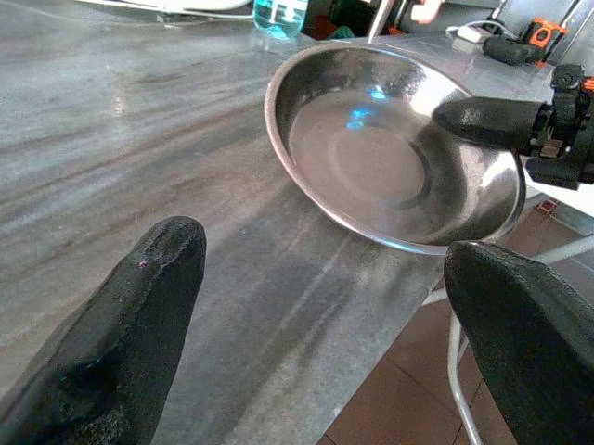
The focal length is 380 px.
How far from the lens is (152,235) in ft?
0.28

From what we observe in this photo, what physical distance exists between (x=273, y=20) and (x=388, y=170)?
1.090ft

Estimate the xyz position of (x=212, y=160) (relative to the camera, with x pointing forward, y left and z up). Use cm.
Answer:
(23.2, 5.3, 3.6)

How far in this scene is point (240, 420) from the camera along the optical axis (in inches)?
4.84

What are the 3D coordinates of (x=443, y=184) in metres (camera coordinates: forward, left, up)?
(0.238, -0.092, 0.022)

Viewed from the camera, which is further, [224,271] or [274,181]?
[274,181]

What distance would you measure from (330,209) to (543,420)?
11.5 centimetres

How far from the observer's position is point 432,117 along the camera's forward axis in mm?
257

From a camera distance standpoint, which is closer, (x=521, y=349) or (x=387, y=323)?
(x=521, y=349)

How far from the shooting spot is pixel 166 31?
0.40 metres

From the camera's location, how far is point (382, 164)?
239mm

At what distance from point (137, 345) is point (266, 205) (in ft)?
0.50

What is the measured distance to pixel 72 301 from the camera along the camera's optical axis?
0.458 ft

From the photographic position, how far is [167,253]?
0.08 meters

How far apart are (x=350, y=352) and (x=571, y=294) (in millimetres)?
98

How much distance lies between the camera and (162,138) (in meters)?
0.24

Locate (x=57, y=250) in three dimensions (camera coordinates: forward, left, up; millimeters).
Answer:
(155, 100, -13)

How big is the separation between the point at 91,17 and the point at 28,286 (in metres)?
0.34

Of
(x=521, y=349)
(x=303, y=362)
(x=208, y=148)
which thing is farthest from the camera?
(x=208, y=148)

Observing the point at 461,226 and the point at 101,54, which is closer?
the point at 461,226

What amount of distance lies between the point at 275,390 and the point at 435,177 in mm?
170

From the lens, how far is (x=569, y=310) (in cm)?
6.5

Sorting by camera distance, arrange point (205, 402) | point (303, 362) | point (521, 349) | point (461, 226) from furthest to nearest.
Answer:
point (461, 226), point (303, 362), point (205, 402), point (521, 349)
